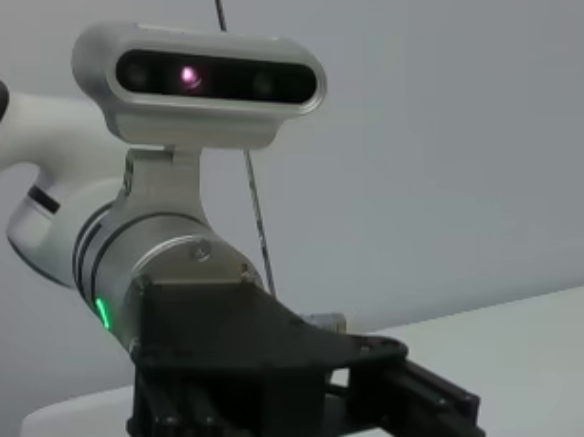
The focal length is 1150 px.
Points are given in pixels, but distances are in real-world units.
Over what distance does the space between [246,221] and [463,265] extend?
17.8 centimetres

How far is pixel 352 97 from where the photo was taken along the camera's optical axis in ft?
2.885

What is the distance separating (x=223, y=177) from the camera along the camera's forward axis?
2.875 ft

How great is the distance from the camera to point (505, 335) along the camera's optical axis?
82.4 centimetres

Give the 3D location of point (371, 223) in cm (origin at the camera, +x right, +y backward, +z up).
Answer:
(6.2, -89.7, -0.4)

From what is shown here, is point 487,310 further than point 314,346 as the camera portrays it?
Yes

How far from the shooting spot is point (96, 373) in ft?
2.866

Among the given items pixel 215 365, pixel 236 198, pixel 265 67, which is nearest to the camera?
pixel 215 365

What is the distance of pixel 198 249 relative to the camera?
454 millimetres

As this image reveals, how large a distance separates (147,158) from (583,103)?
20.56 inches

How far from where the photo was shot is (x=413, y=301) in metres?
0.912

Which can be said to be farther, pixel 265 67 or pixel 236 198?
pixel 236 198

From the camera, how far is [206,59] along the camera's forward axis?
1.371ft

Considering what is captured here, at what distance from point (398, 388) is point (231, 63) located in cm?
13.3

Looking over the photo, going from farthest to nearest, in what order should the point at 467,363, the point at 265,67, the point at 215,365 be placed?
the point at 467,363, the point at 265,67, the point at 215,365

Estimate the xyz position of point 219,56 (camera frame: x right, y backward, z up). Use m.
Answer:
(-0.026, -0.419, 0.059)

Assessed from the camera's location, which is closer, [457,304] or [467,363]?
[467,363]

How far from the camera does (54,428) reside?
788 millimetres

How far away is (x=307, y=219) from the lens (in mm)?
889

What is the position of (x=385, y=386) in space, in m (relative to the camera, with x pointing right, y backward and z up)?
(0.032, -0.390, -0.058)

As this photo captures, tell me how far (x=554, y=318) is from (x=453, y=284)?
10.0 cm

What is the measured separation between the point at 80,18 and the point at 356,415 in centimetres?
51.8

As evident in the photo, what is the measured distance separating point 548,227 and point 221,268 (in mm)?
520
